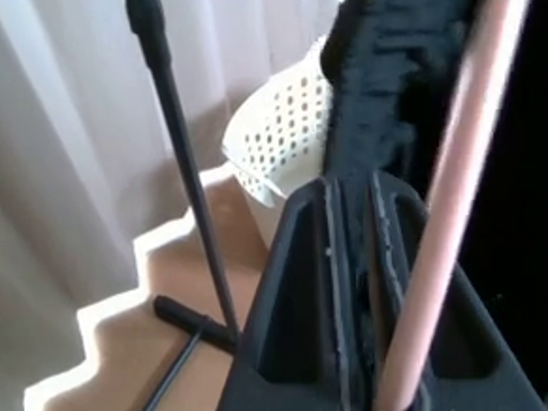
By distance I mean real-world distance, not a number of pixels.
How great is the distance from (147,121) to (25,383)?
1.768 feet

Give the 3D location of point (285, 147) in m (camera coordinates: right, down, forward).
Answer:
(0.026, -0.128, 1.375)

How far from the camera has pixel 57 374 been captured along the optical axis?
1.192 m

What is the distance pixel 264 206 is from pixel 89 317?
0.467 meters

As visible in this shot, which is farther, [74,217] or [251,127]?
[251,127]

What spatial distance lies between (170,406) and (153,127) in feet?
1.757

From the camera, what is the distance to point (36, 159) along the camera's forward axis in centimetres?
92.6

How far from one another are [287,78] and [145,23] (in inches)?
26.99

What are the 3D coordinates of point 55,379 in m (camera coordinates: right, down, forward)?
(-0.423, 0.339, 1.195)

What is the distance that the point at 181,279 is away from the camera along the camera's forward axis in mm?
1353

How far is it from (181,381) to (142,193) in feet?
1.289

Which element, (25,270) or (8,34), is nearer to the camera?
(8,34)

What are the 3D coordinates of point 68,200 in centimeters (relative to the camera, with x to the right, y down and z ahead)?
(-33.6, -0.7, 102.0)

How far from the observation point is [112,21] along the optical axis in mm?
965

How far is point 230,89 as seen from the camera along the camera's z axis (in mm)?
1393

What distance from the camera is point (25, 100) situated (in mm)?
842

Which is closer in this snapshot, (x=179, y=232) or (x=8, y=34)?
(x=8, y=34)

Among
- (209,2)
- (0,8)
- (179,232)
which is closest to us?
(0,8)

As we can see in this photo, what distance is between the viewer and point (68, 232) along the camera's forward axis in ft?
3.549

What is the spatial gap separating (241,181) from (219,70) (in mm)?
322

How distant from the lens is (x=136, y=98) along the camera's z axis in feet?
3.610

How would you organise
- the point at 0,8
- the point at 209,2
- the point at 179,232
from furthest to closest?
the point at 179,232
the point at 209,2
the point at 0,8

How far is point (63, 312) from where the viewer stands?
116.0 centimetres
